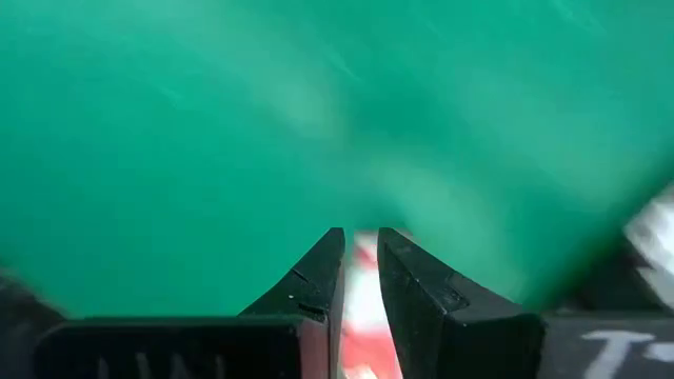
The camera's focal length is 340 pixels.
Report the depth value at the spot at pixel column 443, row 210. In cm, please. 26.1
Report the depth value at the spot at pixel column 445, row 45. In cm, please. 23.7
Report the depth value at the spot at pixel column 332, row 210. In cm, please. 28.1
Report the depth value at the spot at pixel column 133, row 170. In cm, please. 31.6
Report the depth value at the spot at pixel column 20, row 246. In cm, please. 35.9
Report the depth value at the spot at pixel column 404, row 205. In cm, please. 26.7
